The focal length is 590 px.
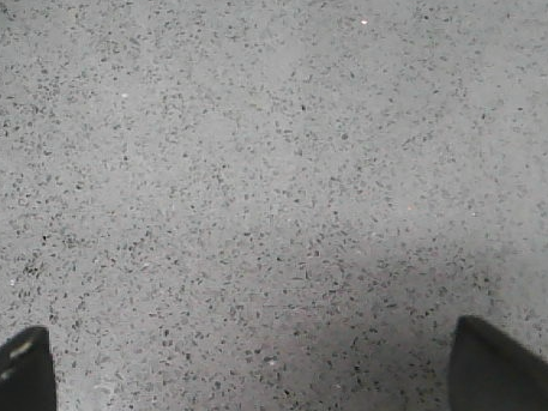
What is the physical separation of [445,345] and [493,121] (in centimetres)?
12.0

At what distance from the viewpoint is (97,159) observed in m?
0.299

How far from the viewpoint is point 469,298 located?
284mm

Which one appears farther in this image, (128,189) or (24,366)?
(128,189)

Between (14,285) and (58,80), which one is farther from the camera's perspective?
(58,80)

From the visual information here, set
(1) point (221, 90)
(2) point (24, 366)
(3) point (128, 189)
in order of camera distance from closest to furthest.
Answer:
(2) point (24, 366) → (3) point (128, 189) → (1) point (221, 90)

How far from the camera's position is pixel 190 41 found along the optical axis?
1.063 ft

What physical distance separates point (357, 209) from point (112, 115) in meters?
0.137

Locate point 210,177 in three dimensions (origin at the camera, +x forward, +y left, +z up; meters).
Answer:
(0.298, 0.032, 0.014)

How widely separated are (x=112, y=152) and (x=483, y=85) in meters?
0.199

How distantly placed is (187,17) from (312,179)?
117mm

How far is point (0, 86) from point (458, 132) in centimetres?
24.3

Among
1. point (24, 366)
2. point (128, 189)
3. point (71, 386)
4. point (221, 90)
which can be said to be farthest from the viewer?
point (221, 90)

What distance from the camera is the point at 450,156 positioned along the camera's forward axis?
12.10 inches

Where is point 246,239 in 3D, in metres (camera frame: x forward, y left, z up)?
(0.289, 0.014, -0.016)

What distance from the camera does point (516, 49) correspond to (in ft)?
1.082

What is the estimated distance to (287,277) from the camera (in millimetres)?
283

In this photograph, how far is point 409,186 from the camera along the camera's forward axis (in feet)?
0.988

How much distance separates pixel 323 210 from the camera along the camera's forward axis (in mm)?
295

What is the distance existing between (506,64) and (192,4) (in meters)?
0.175

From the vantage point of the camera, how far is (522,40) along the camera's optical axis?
1.089ft

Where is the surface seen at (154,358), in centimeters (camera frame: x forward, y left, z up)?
(26.8, 5.5, -7.0)

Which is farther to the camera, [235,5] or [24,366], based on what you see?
[235,5]
